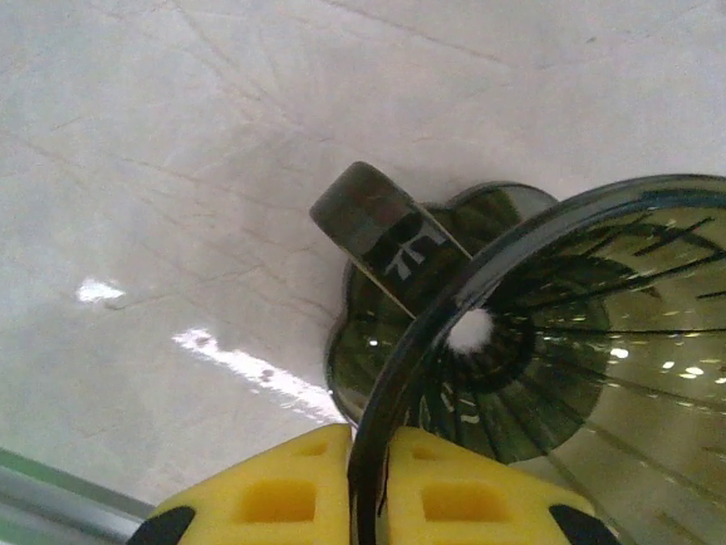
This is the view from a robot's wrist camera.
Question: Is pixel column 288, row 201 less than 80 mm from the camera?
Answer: No

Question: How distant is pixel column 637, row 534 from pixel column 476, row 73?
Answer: About 133 mm

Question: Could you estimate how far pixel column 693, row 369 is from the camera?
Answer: About 122 mm

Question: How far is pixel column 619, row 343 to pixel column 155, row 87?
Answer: About 146 mm

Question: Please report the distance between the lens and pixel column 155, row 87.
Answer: About 135 mm

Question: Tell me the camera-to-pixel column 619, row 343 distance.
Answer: About 134 mm

